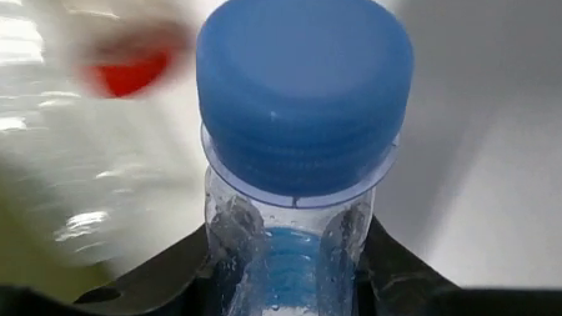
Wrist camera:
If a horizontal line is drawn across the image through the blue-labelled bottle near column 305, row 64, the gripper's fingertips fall below it.
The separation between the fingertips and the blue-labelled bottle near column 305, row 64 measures 3 in.
